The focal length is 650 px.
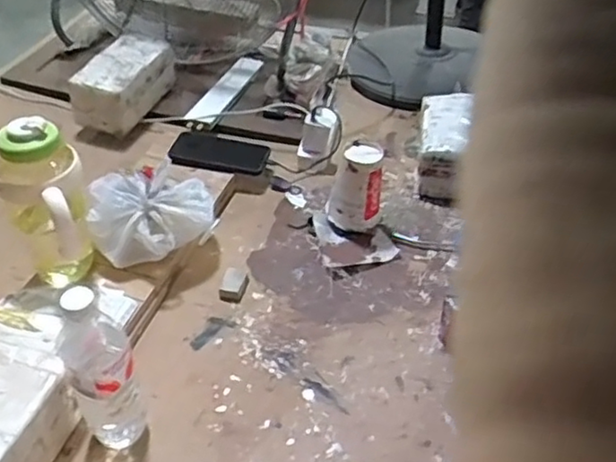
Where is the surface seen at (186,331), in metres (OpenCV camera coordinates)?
(-0.169, 0.139, 0.896)

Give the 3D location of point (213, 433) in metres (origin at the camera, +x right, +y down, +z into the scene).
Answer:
(-0.113, 0.243, 0.773)

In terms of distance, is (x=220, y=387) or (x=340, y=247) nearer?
(x=220, y=387)

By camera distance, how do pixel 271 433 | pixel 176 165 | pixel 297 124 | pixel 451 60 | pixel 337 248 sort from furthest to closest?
pixel 451 60
pixel 297 124
pixel 176 165
pixel 337 248
pixel 271 433

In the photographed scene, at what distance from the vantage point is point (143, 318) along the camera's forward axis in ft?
2.934

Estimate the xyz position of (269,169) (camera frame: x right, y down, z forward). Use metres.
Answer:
(-0.070, -0.112, 1.178)

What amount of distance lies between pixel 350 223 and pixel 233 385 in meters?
0.349

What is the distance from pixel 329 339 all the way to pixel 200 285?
21.7 cm

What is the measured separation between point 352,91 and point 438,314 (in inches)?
27.54

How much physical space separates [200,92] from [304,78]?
0.244 metres

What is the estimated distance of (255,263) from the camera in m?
1.007

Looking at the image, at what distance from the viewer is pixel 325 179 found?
1.190m

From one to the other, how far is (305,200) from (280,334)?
0.313 meters

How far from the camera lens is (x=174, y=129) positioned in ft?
4.182

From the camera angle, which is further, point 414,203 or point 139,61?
point 139,61

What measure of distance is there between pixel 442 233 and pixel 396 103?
1.590 feet

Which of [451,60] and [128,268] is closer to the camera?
[128,268]

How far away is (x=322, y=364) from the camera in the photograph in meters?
0.851

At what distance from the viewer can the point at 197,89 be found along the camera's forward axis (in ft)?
4.653

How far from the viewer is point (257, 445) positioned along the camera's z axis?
2.484 feet

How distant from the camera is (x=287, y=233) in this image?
42.32 inches

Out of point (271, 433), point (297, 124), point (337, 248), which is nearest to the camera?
point (271, 433)

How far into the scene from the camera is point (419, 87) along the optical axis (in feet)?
4.689
